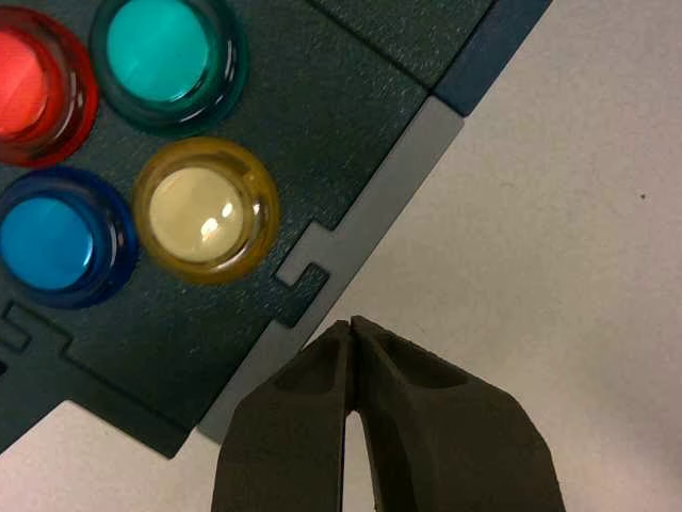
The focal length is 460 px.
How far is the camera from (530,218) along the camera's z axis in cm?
19.7

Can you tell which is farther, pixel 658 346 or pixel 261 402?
pixel 658 346

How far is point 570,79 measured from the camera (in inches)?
7.37

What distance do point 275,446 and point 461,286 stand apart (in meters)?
0.145

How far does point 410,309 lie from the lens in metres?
0.202

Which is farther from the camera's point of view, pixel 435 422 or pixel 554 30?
pixel 554 30

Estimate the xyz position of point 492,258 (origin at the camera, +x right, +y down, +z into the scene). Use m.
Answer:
(0.064, 0.001, 0.199)

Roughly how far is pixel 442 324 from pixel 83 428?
0.559 ft

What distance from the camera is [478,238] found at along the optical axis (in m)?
0.198

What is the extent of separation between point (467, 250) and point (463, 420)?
0.129 metres

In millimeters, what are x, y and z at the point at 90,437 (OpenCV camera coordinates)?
(-117, 85, 207)

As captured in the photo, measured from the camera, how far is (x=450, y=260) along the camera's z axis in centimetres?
19.9

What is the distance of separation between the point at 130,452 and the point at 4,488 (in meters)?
0.065

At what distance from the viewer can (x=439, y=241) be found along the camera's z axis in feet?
0.647

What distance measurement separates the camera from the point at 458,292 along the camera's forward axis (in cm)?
20.2

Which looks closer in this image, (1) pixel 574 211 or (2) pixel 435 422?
(2) pixel 435 422

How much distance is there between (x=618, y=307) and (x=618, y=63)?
0.331 ft

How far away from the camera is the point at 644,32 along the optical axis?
0.607ft

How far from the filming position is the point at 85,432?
206 mm

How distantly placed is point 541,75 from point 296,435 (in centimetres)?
17.4

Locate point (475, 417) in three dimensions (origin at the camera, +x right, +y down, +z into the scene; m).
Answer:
(0.022, 0.027, 0.078)
